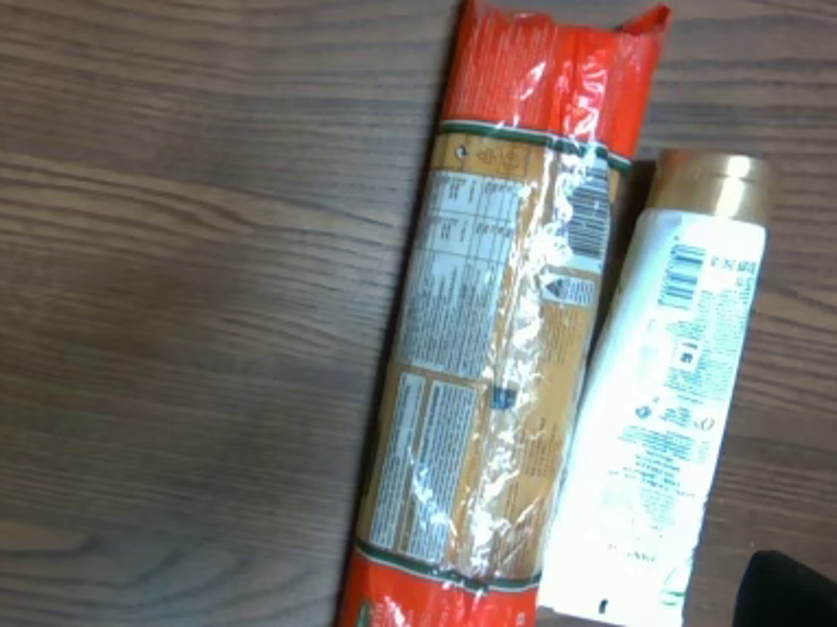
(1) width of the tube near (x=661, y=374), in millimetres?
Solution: roughly 57 millimetres
